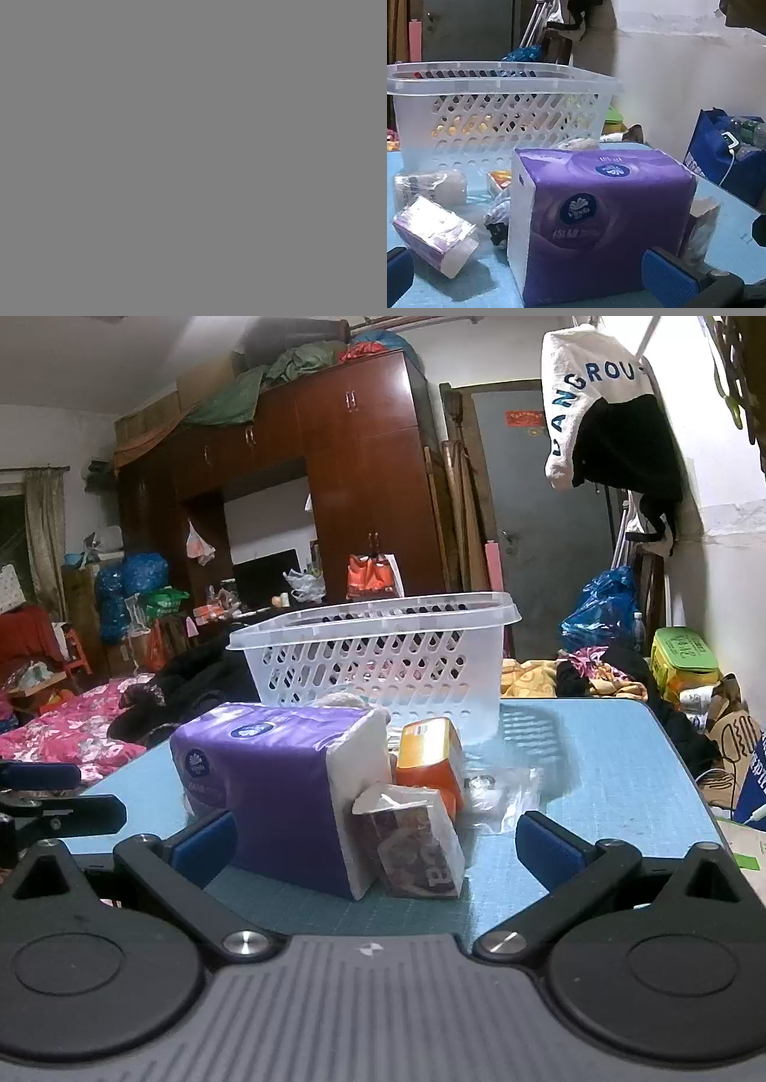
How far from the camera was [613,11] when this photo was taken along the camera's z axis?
1464 millimetres

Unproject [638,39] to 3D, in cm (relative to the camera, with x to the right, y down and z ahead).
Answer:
(25.2, -45.0, 133.6)

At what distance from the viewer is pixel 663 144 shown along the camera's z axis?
1.260 m

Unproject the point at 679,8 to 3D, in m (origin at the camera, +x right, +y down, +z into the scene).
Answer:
(0.363, -0.497, 1.110)

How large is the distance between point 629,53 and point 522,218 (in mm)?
1276

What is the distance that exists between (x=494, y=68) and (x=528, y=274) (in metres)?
0.373

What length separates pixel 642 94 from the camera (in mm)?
1344

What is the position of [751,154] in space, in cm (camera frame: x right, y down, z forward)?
(41.3, -0.2, 75.9)

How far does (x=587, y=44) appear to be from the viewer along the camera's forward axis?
1.695 metres

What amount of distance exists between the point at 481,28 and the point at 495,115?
264.0 cm

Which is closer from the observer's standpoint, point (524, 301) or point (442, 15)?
point (524, 301)

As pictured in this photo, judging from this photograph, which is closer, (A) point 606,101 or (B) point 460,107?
(B) point 460,107

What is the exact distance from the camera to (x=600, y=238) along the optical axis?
0.727ft

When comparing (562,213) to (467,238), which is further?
(467,238)

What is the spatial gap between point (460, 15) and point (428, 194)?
2.673m

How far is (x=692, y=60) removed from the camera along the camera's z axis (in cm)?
108.8

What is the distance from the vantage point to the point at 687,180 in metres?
0.236

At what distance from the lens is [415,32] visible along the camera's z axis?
8.166ft

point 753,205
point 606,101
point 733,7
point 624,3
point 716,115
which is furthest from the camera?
point 624,3

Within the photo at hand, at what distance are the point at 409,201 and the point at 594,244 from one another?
0.181 m

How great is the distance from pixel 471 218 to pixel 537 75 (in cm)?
29.6

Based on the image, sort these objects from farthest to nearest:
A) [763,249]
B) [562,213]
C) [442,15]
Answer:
[442,15] → [763,249] → [562,213]

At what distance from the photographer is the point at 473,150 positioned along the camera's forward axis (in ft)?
1.230
